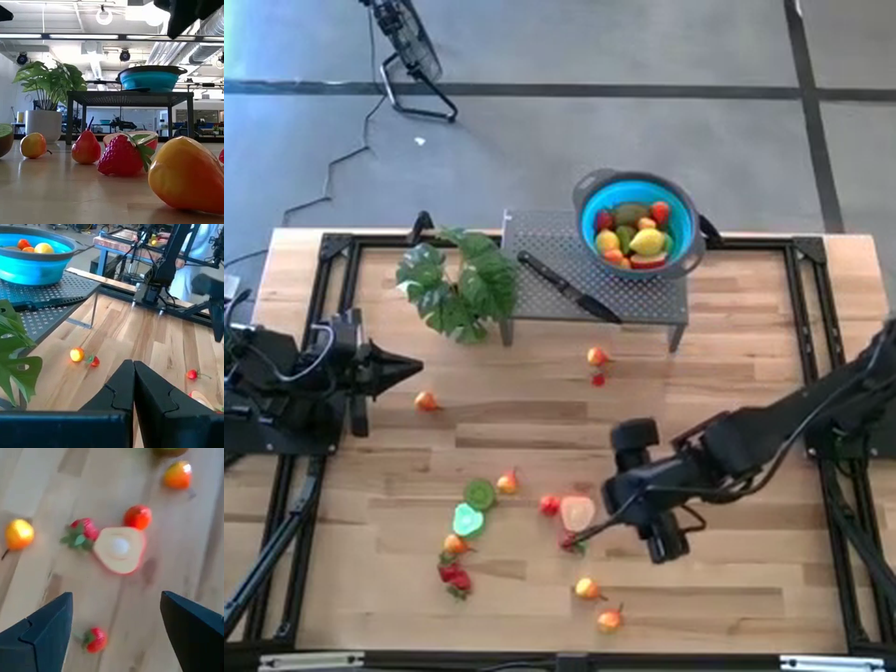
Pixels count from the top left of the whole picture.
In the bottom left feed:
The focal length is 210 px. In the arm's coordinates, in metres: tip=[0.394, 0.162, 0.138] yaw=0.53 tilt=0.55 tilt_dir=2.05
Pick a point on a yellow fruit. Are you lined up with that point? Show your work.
Yellow fruit: pixel (18, 534)
Spot straight below the gripper: (106, 600)
Gap right in the image ≈ -0.097 m
Gap up in the image ≈ 0.072 m
Image right, in the arm's axes = (cos(yaw), sin(yaw)) = (cos(0.53), sin(0.53)) = (0.863, 0.506)
Image up, in the arm's axes = (-sin(yaw), cos(yaw)) = (-0.506, 0.863)
Move = gap right × image right + gap up × image up = -0.097 × (0.863, 0.506) + 0.072 × (-0.506, 0.863) = (-0.120, 0.013) m
Goal = tip + move = (0.394, 0.162) + (-0.120, 0.013) = (0.274, 0.175) m
Distance to move = √((-0.120)² + 0.013²) = 0.121 m
Lined up (within 0.02 m)? 0.121 ≥ 0.02, so no
